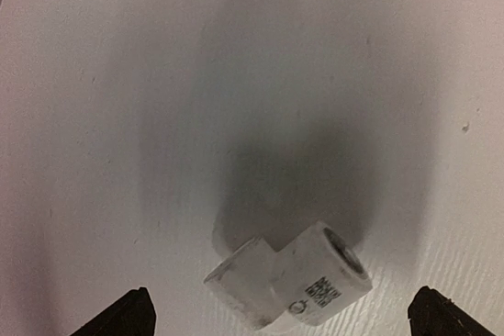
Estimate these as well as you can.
Input: How far is the white fitting from the end effector fingertips? I need it in centimetres. Tell me briefly.
Output: Around 1.8 cm to the white fitting.
